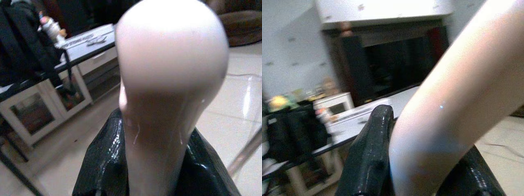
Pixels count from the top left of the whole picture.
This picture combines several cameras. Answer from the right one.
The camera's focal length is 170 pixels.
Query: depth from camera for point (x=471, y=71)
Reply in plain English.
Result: From where the picture was taken, point (x=471, y=71) is about 2.4in away.
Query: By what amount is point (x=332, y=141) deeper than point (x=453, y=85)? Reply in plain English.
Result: Seen from the camera, point (x=332, y=141) lies further off than point (x=453, y=85) by about 32.5in.
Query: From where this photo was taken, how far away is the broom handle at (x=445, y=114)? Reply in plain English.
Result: The scene depth at the broom handle at (x=445, y=114) is 2.5in.
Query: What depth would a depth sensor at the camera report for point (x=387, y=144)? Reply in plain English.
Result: From where the picture was taken, point (x=387, y=144) is about 2.6in away.
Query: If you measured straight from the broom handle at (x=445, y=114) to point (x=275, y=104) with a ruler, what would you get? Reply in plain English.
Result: Point (x=275, y=104) lies at a distance from the broom handle at (x=445, y=114) of about 37.8in.
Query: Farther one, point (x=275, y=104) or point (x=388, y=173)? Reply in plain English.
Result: Between point (x=388, y=173) and point (x=275, y=104), the one that lies farther from the camera is point (x=275, y=104).
